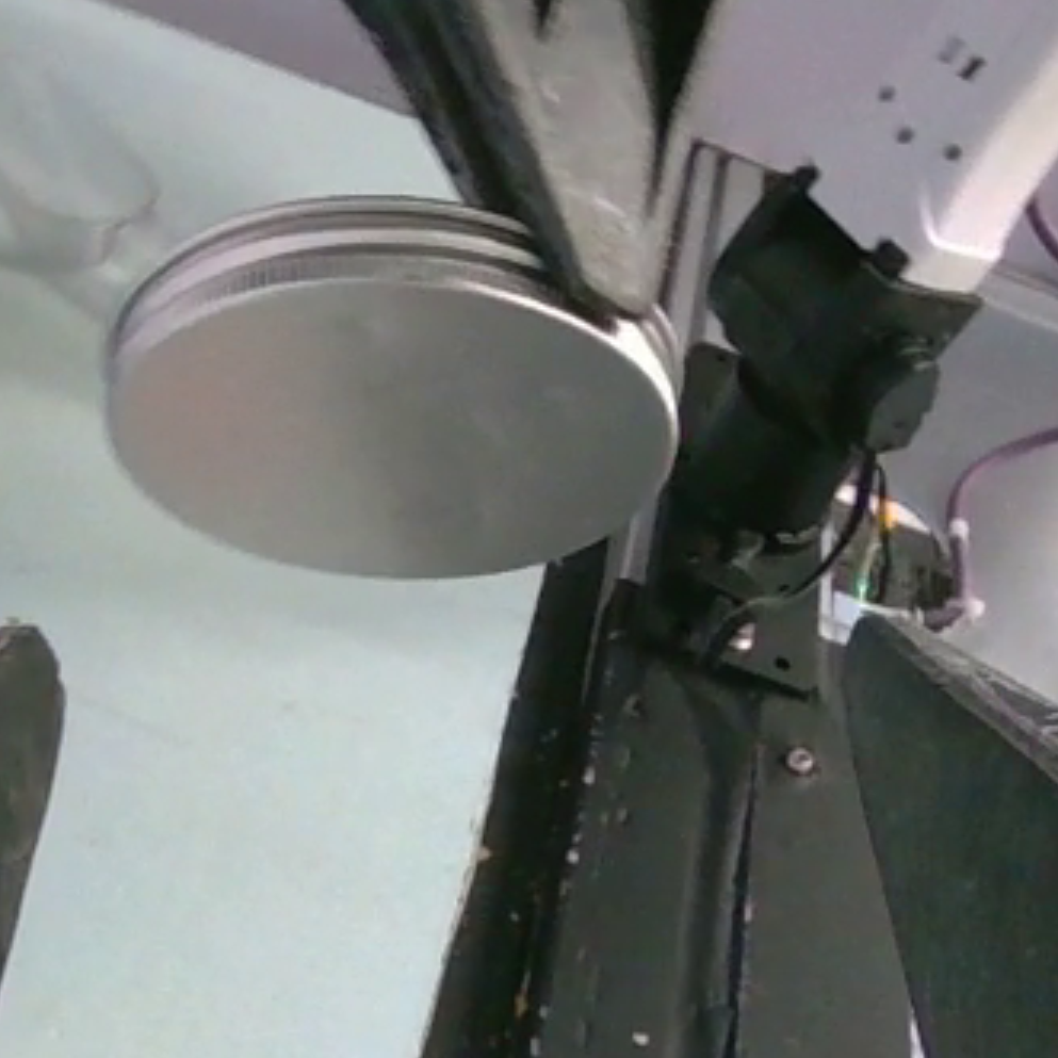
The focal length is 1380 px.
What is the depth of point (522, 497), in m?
0.21
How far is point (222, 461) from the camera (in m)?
0.20
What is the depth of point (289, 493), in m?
0.21
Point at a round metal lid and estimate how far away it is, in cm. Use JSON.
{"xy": [388, 420], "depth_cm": 19.0}
